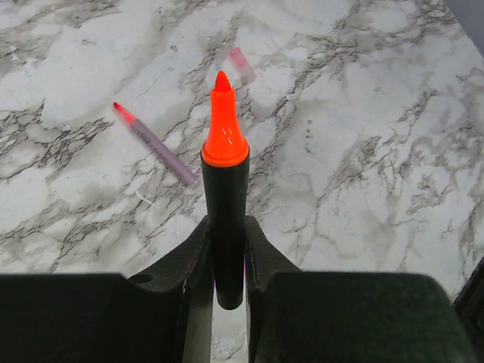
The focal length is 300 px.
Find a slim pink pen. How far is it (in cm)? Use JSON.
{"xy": [155, 141], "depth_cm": 26.7}
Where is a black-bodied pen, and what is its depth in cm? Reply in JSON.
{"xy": [224, 190], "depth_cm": 9.9}
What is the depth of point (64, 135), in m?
0.253
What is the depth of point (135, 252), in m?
0.251
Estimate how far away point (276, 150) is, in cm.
31.8
